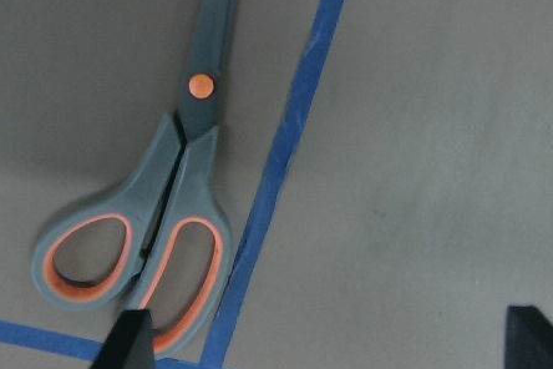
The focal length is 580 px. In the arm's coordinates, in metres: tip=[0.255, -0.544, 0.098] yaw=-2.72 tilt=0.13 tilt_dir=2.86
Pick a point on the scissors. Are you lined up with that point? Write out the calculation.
Scissors: pixel (165, 198)
Where the gripper would land: (284, 200)
Gap right in the image: about -0.053 m
Gap up in the image: about 0.005 m
Image right, in the arm's axes = (cos(yaw), sin(yaw)) = (cos(-2.72), sin(-2.72)) = (-0.912, -0.409)
Image up, in the arm's axes = (-sin(yaw), cos(yaw)) = (0.409, -0.912)
Move = gap right * image right + gap up * image up = -0.053 * (-0.912, -0.409) + 0.005 * (0.409, -0.912) = (0.050, 0.017) m
New position = tip + move = (0.255, -0.544) + (0.050, 0.017) = (0.305, -0.527) m
Length of the move = sqrt(0.050^2 + 0.017^2) = 0.053 m
Lined up (within 0.02 m)? 0.053 >= 0.02, so no
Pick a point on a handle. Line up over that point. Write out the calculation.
Handle: pixel (192, 205)
Where the gripper would land: (284, 200)
Gap right in the image: about -0.041 m
Gap up in the image: about 0.004 m
Image right, in the arm's axes = (cos(yaw), sin(yaw)) = (cos(-2.72), sin(-2.72)) = (-0.912, -0.409)
Image up, in the arm's axes = (-sin(yaw), cos(yaw)) = (0.409, -0.912)
Move = gap right * image right + gap up * image up = -0.041 * (-0.912, -0.409) + 0.004 * (0.409, -0.912) = (0.039, 0.013) m
New position = tip + move = (0.255, -0.544) + (0.039, 0.013) = (0.294, -0.531) m
Length of the move = sqrt(0.039^2 + 0.013^2) = 0.041 m
Lined up to begin with (within 0.02 m)? 0.041 >= 0.02, so no
